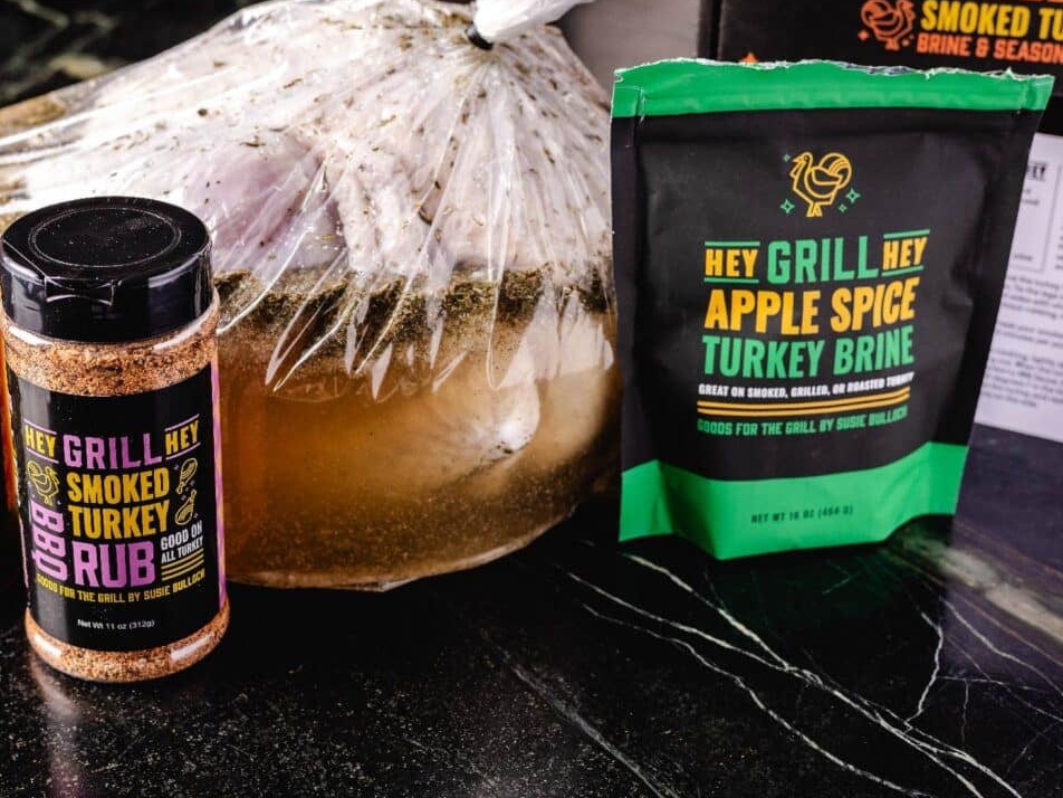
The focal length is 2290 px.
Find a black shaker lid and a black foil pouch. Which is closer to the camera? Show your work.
Black shaker lid: at (105, 268), depth ~ 72.0 cm
Black foil pouch: at (805, 291), depth ~ 82.3 cm
Depths: 72.0 < 82.3
Closer to the camera: black shaker lid
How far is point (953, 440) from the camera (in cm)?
87.4
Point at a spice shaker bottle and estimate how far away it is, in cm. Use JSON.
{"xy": [116, 435], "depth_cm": 73.8}
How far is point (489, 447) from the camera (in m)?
0.829
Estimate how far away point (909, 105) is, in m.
0.818
